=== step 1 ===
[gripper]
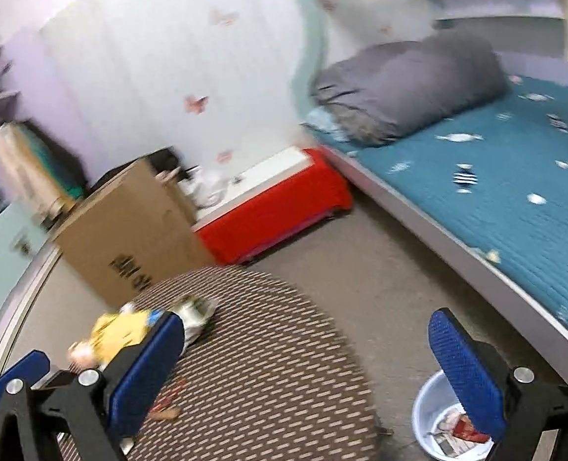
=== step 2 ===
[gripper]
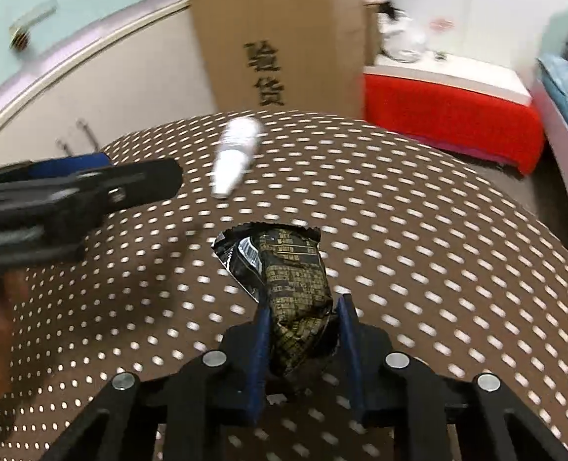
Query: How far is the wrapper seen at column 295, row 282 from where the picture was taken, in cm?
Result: 12 cm.
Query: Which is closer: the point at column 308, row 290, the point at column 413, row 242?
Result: The point at column 308, row 290.
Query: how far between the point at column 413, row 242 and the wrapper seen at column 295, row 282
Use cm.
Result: 7 cm.
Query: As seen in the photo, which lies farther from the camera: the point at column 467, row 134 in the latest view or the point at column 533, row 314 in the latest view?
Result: The point at column 467, row 134 in the latest view.
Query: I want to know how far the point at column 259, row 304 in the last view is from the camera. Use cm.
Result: 11 cm.
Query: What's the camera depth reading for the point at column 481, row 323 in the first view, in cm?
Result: 84 cm.
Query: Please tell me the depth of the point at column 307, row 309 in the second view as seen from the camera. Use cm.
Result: 11 cm.
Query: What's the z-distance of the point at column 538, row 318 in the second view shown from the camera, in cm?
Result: 10 cm.
